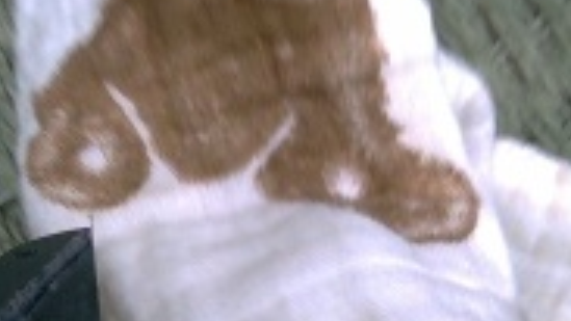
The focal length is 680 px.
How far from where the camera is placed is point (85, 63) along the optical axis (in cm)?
13.8

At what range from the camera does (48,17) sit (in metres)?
0.146

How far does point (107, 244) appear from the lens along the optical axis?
11.9cm

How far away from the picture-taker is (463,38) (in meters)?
0.158

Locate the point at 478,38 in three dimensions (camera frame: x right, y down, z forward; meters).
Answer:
(0.045, -0.028, 0.158)

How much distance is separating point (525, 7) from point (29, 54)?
0.111 m

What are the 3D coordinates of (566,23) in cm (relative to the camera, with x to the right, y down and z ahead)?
(6.5, -3.2, 15.8)

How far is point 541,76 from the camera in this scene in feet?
0.510

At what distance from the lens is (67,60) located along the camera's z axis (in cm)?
13.9

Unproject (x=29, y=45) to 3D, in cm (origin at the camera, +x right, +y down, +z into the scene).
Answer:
(-5.3, -2.4, 14.6)

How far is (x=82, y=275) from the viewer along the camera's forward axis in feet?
0.303

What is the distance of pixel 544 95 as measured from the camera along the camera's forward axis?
154mm

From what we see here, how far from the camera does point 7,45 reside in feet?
0.528
